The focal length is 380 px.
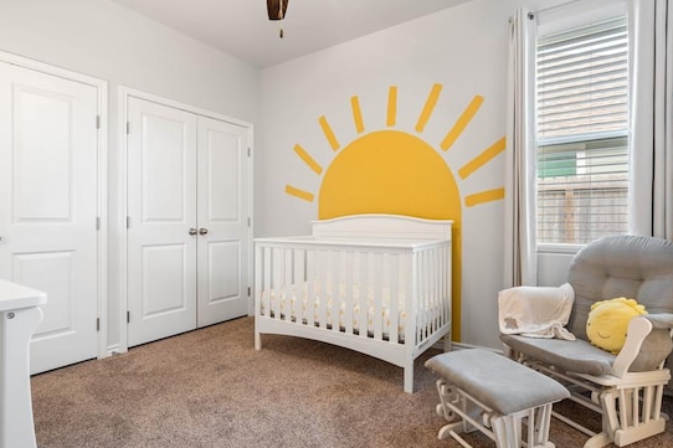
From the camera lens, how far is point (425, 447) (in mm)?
1618

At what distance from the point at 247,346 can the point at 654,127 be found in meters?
2.94

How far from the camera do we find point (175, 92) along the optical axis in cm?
322

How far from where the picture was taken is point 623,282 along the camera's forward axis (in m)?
1.94

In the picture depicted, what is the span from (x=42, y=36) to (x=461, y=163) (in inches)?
113

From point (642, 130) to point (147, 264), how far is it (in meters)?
3.40

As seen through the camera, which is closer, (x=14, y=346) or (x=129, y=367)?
(x=14, y=346)

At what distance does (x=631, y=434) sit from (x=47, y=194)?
135 inches

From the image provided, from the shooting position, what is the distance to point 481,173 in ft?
8.69

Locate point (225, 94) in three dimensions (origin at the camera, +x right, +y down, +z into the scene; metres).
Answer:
(-1.03, -1.21, 3.61)

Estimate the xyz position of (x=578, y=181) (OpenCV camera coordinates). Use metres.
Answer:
(1.55, -0.27, 2.37)

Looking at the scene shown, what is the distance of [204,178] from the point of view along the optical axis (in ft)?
11.3

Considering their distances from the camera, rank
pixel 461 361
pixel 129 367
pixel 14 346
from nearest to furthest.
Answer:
pixel 14 346 < pixel 461 361 < pixel 129 367

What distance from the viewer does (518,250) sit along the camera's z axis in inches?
93.8

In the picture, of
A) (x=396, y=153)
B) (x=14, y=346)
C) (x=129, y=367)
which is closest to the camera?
(x=14, y=346)

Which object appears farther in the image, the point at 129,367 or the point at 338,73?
the point at 338,73

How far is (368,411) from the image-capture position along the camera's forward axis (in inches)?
76.2

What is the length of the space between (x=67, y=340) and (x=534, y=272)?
306 centimetres

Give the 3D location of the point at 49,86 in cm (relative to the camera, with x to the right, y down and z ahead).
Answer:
(-183, -88, 251)

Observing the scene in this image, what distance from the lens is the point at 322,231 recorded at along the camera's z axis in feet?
11.2

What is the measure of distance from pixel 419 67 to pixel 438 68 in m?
0.17

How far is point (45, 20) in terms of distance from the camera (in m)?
2.49
